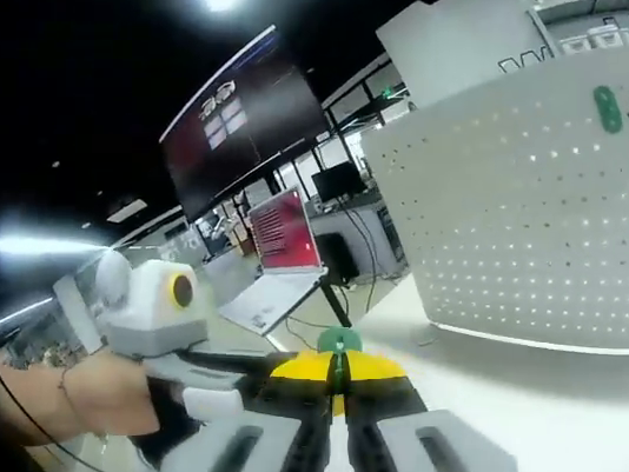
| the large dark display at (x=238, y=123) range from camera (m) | 0.60 |
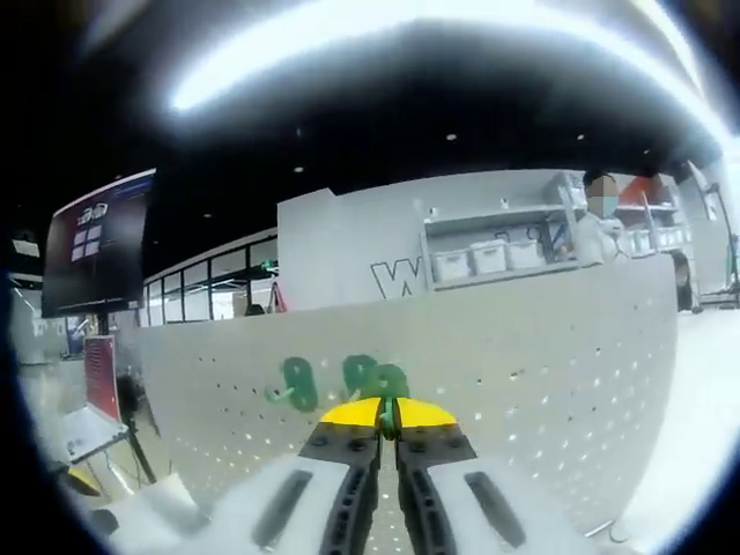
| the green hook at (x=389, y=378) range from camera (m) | 0.15 |
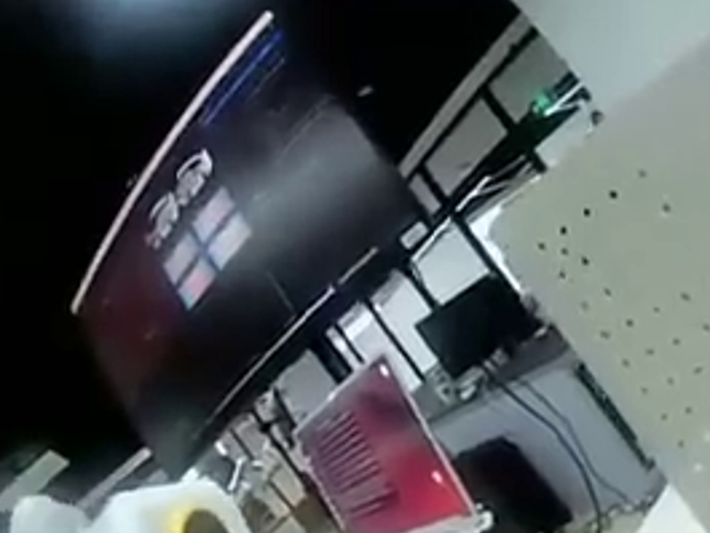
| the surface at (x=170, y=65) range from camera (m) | 2.50 |
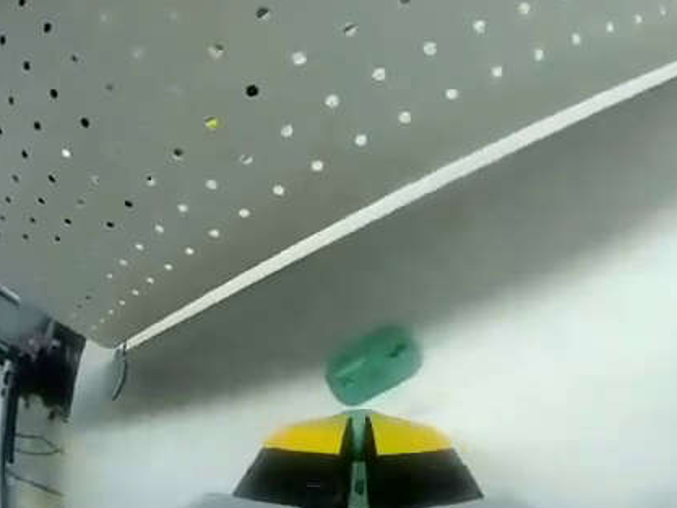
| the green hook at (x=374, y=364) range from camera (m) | 0.15 |
